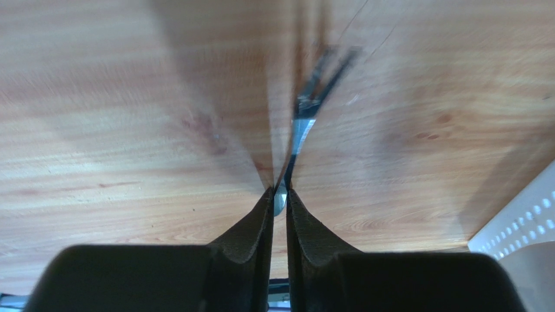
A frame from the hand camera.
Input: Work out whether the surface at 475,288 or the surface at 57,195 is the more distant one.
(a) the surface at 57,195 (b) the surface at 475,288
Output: a
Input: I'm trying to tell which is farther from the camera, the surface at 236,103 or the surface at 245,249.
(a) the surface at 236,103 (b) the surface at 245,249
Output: a
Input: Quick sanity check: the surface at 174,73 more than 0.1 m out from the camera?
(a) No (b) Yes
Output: a
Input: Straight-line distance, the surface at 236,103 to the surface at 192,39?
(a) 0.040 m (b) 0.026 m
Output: b
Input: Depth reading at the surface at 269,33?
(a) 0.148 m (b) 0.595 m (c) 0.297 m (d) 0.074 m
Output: d
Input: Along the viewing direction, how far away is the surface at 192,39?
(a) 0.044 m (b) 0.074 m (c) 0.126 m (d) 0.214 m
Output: b
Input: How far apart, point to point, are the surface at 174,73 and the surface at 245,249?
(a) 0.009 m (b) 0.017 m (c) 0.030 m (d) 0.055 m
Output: d
